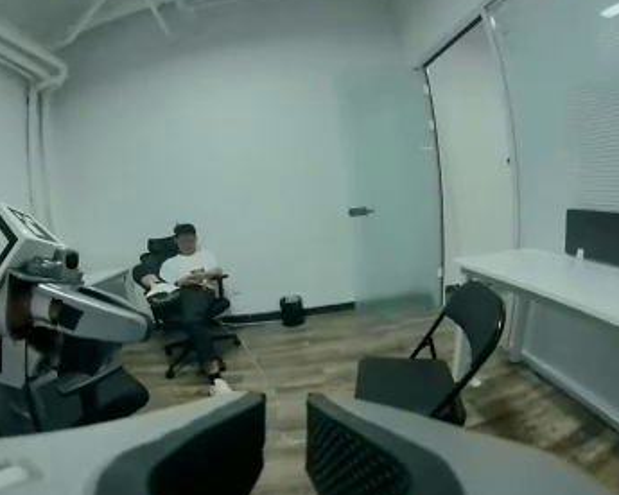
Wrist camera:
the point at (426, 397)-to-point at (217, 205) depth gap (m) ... 1.56
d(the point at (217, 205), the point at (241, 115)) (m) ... 0.88
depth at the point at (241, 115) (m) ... 2.36
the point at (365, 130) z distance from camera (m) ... 2.36
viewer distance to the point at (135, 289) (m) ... 2.26
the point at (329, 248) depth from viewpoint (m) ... 2.59
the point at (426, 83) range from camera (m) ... 2.32
